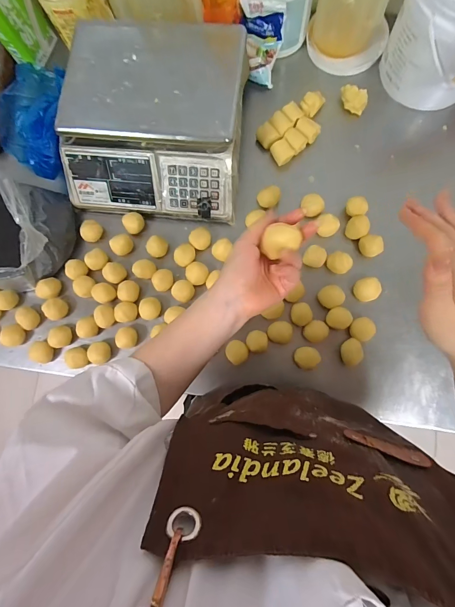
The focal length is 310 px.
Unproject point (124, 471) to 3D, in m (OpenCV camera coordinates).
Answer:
(-0.080, 0.132, 0.240)

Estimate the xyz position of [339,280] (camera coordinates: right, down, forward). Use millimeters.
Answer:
(217, -44, 592)

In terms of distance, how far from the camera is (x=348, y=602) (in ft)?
0.468

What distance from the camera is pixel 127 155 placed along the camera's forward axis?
0.556m

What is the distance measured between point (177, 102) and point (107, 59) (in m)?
0.154

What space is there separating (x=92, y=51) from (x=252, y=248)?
20.41 inches

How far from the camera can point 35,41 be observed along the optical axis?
2.181 ft

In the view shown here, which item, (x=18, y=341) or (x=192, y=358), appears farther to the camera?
(x=18, y=341)

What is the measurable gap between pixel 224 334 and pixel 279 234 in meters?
0.127

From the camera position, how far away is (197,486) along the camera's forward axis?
0.218m

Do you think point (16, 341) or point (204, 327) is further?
point (16, 341)

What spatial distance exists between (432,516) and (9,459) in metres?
0.314

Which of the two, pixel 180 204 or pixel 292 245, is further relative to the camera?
pixel 180 204

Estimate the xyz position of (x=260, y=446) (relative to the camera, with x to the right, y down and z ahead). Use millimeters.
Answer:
(27, 118, 254)

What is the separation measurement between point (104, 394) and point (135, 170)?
0.427 meters

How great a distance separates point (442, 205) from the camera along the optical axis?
33.0 centimetres

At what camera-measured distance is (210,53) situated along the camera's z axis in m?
0.540

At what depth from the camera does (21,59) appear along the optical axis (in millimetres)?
679

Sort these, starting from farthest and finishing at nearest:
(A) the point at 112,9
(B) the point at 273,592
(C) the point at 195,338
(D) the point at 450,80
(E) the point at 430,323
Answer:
(A) the point at 112,9, (D) the point at 450,80, (C) the point at 195,338, (E) the point at 430,323, (B) the point at 273,592

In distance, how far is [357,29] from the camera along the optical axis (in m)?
0.589

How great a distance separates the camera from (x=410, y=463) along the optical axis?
25.0 cm

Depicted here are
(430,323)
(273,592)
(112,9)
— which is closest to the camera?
(273,592)

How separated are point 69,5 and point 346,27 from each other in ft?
1.791
